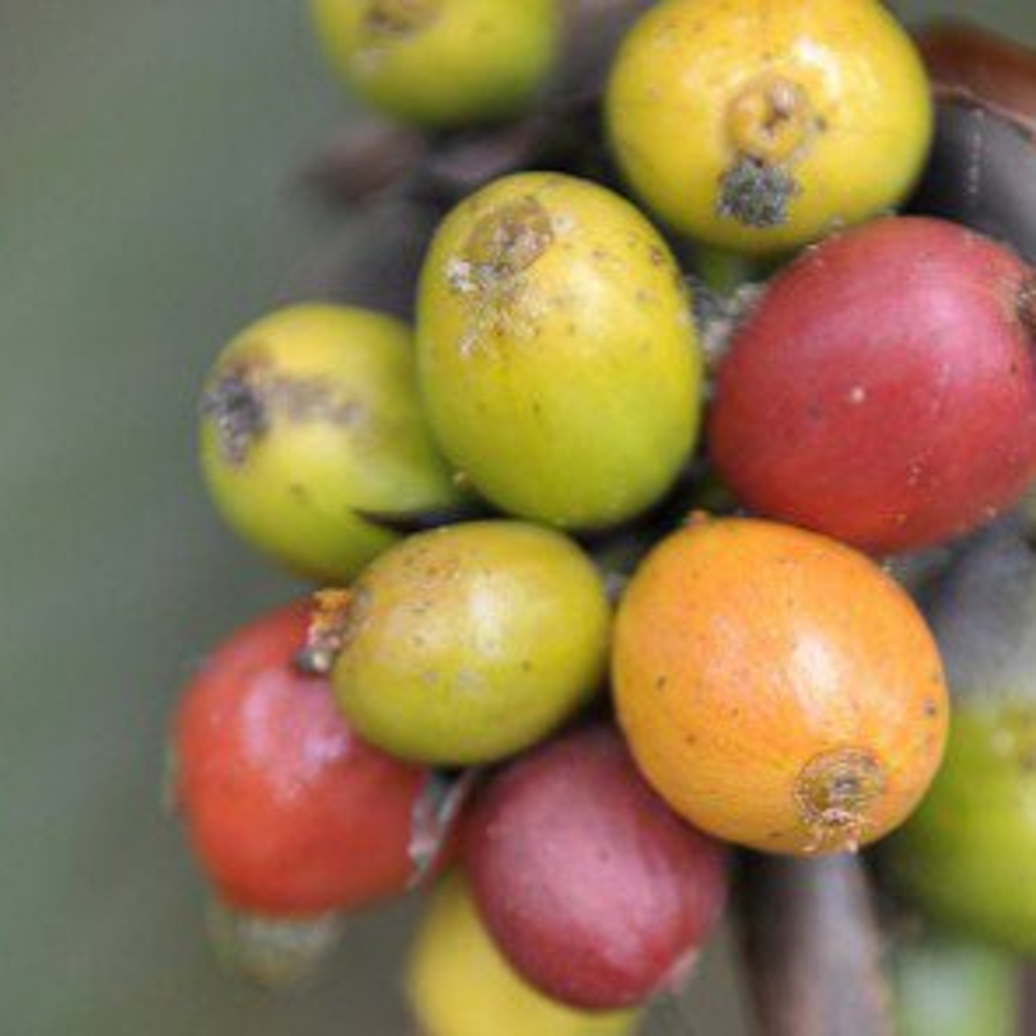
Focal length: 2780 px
Operator: Hey, how wide's the yellow coffee cherry near [558, 351] in cm? Leave out the unit.
Robot: 1.1
Operator: How far from the red coffee cherry near [904, 383] is the yellow coffee cherry near [558, 351] in cm? Leave out the unit.
Robot: 1.3
Operator: If I'm looking through this camera, how far away is the yellow coffee cherry near [558, 351] in cm? Leave out the unit.
Robot: 10.4
